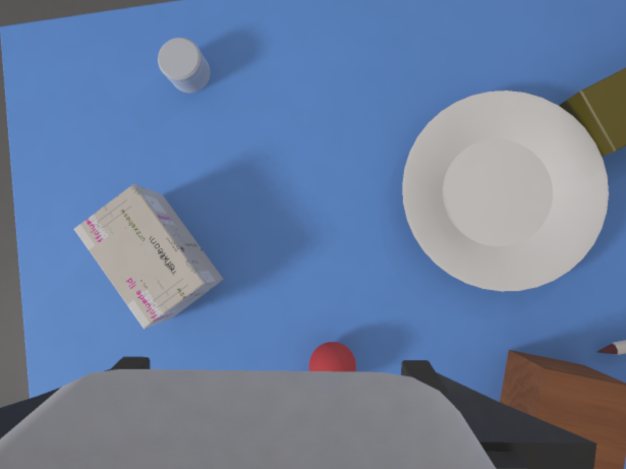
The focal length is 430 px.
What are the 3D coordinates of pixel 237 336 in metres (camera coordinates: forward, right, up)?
(0.319, -0.056, -0.076)

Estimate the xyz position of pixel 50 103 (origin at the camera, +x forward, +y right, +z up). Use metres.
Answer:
(0.336, -0.207, 0.103)

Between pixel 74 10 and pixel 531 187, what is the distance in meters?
1.467

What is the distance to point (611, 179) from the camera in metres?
0.312

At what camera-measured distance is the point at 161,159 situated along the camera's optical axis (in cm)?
32.9

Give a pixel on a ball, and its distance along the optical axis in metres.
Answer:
(332,358), 0.284 metres

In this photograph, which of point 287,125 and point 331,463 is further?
point 287,125

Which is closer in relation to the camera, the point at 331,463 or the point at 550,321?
the point at 331,463

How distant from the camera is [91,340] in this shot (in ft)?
1.063

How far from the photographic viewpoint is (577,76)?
0.317m

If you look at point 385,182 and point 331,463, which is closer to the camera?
point 331,463

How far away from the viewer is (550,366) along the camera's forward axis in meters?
0.268

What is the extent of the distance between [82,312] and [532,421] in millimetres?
321

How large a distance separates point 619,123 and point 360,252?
195mm

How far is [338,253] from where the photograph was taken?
31.9 cm

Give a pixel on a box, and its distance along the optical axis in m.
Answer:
(148,254), 0.276 m

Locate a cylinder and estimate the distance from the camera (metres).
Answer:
(183, 65), 0.304 metres

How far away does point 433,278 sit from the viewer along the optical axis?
31.4 cm

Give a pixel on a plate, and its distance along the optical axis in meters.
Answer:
[505, 190], 0.311 meters

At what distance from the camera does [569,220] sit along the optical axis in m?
0.302

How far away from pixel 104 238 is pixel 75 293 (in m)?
0.079

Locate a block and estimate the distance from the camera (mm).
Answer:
(573,403), 254 mm
